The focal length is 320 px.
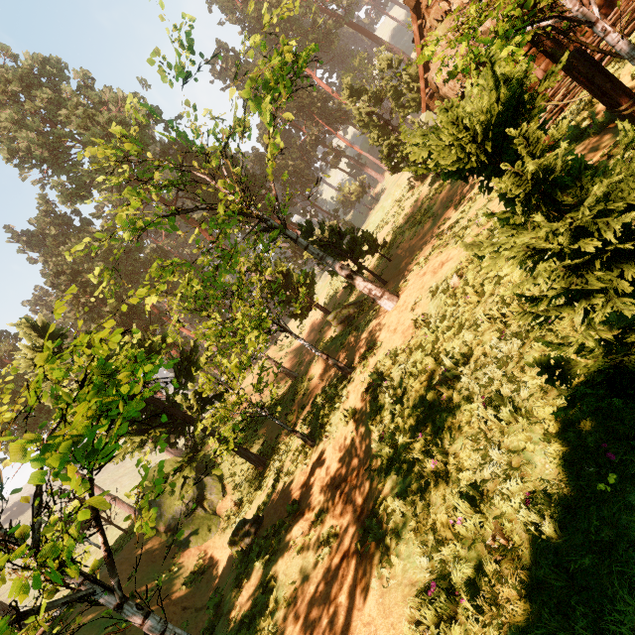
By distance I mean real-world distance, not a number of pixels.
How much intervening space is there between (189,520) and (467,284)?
61.5ft

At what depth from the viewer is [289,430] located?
12688mm

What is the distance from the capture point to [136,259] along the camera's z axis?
142ft

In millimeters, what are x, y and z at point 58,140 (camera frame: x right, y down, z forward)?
(-31308, -21371, 38312)

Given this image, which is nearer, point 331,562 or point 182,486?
point 331,562

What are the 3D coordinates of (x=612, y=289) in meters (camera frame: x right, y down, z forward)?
(1.76, -0.17, 1.89)

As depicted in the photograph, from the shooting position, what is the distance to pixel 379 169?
3017 inches

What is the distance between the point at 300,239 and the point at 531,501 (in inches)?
473

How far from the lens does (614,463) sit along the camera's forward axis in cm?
327

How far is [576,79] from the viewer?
251 inches

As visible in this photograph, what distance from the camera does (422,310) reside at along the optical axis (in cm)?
1111

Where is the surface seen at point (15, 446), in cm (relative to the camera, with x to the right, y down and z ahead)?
(-245, 105, 258)

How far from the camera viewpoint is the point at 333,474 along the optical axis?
1001cm

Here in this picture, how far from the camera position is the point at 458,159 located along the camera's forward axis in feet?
6.84

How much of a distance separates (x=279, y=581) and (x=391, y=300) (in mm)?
10539

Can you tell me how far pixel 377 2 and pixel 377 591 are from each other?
107m

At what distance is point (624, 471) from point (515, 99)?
11.8ft

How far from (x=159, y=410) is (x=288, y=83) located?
16506 mm

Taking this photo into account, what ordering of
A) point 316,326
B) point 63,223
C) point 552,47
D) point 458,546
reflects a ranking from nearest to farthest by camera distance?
point 458,546, point 552,47, point 316,326, point 63,223

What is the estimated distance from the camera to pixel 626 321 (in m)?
4.11

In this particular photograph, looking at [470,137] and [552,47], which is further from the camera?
[552,47]

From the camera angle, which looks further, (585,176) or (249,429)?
(249,429)

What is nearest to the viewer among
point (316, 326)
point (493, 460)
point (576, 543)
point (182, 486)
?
point (576, 543)
